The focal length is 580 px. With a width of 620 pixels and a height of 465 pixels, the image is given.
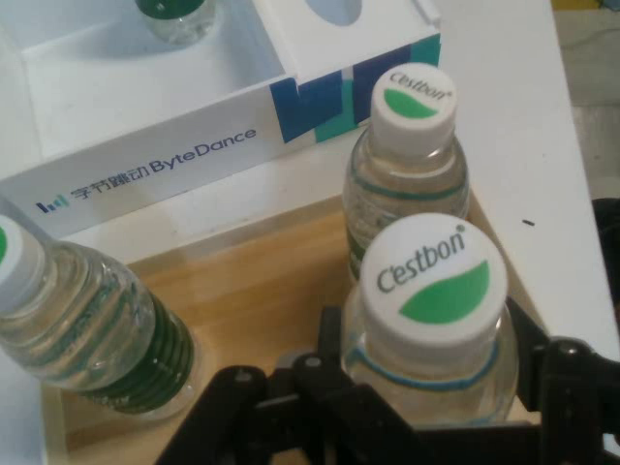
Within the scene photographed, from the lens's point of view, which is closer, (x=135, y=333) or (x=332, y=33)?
(x=135, y=333)

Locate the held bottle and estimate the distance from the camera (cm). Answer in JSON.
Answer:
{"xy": [431, 310], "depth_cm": 13.9}

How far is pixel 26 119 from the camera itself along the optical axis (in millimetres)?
456

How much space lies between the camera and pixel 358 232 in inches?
11.32

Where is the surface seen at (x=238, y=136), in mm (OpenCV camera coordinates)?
(-49, -66, 403)

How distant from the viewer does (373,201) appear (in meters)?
0.259

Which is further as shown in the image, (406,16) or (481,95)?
(481,95)

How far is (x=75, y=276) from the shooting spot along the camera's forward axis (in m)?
0.234

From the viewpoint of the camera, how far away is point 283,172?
0.434 m

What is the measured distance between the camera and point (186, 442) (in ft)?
0.352

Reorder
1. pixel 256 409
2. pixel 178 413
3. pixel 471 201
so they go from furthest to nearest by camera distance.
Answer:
pixel 471 201, pixel 178 413, pixel 256 409

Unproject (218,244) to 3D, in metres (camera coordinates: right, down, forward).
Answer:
(-0.063, 0.009, 0.403)

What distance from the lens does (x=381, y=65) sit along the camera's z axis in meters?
0.392

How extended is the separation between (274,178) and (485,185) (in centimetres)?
15.1

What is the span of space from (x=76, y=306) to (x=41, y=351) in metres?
0.022

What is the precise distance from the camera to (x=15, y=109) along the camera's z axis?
17.28 inches

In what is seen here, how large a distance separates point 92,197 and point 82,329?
182 millimetres

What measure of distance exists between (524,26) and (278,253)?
10.84 inches
